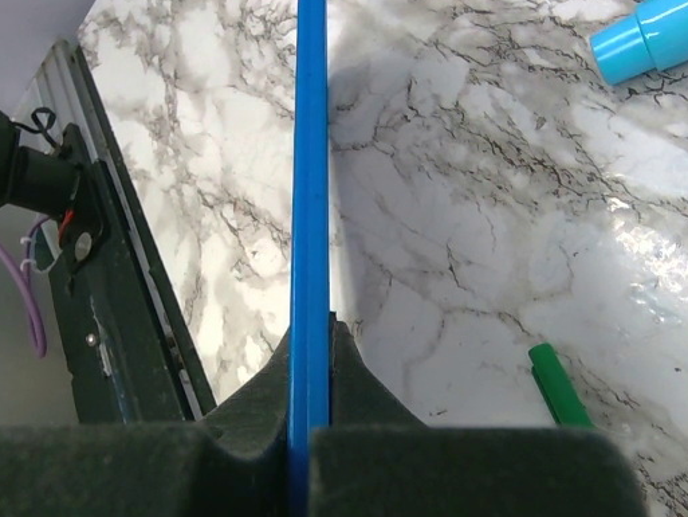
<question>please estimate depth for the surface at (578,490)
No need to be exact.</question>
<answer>3 centimeters</answer>
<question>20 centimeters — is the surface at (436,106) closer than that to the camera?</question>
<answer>Nope</answer>
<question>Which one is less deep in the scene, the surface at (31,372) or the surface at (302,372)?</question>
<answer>The surface at (302,372)</answer>
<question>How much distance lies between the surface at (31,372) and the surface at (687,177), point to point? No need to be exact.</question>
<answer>60 centimeters</answer>
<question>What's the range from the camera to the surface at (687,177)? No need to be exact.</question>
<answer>22 centimeters</answer>
